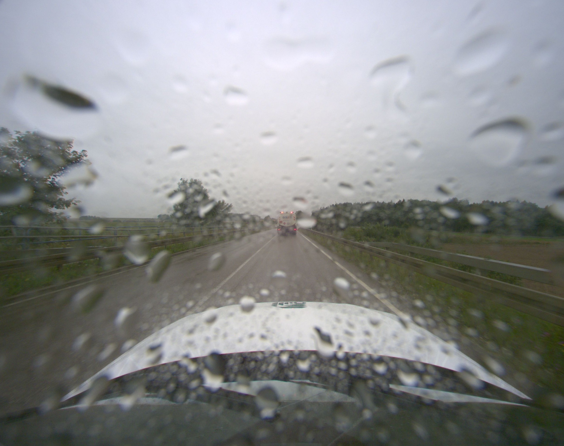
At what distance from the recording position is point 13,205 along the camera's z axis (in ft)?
32.3

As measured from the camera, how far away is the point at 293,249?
2622 centimetres

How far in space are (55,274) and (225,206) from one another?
33276 mm

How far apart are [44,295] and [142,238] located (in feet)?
33.6

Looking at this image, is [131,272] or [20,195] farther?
[20,195]

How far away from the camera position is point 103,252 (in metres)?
7.17

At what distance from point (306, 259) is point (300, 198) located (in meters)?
18.3

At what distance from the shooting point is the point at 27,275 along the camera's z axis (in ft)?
17.8

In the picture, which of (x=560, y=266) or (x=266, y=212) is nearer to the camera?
(x=266, y=212)

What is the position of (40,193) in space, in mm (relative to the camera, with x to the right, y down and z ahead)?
(-11962, -1338, 10293)

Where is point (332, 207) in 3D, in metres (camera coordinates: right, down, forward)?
(7.22, -2.19, 32.53)

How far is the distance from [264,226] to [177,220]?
1120 cm

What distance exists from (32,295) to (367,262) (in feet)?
28.9

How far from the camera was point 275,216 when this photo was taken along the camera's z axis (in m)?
26.5

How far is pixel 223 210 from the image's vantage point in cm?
3842

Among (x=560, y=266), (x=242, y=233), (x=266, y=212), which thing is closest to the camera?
(x=266, y=212)

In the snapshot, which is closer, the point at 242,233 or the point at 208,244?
the point at 208,244

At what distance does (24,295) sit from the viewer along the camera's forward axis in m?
4.52

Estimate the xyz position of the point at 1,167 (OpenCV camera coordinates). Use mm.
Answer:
(-12777, -2420, 9485)

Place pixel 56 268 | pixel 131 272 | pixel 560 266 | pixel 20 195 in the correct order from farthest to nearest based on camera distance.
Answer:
pixel 560 266, pixel 20 195, pixel 131 272, pixel 56 268

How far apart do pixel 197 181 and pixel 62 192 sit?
15.7 metres

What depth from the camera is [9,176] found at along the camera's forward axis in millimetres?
10162

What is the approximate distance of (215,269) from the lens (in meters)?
7.23
